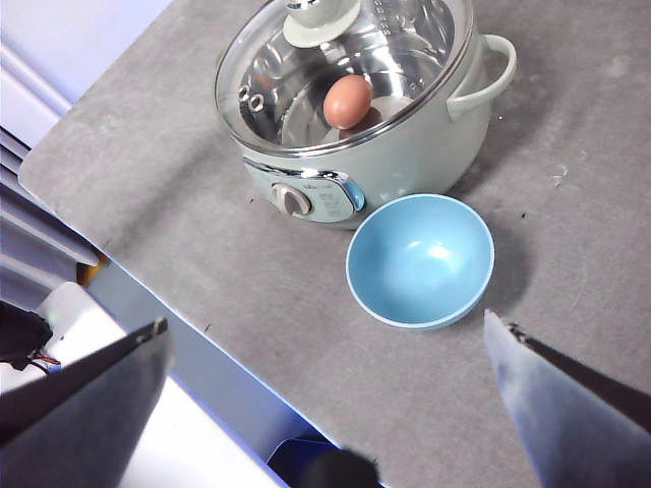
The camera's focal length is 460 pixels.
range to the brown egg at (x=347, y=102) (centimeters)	43.9
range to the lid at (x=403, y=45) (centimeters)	45.1
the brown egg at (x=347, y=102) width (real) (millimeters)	46
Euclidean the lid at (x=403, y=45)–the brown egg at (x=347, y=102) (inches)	3.2
